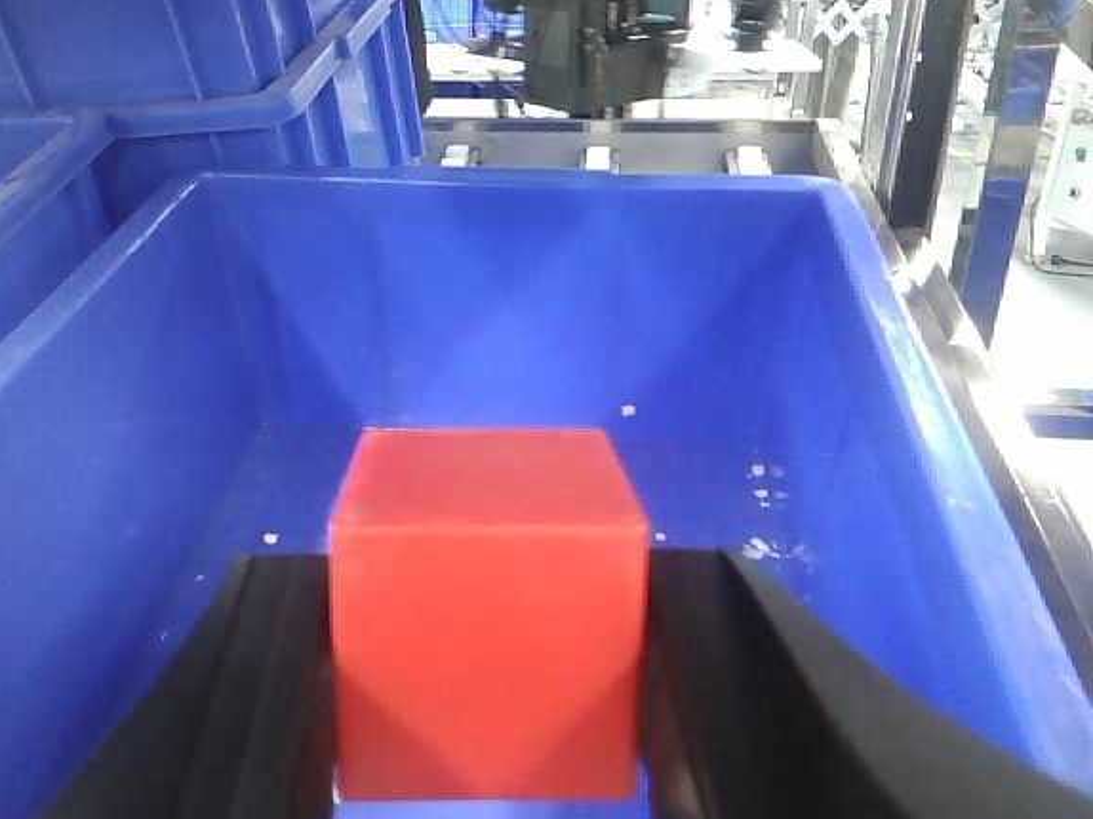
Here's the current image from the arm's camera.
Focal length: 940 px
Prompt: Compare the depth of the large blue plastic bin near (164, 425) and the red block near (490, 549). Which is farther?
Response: The large blue plastic bin

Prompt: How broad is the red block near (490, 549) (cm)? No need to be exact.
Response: 3 centimeters

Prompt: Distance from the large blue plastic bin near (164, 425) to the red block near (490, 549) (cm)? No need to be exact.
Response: 40 centimeters

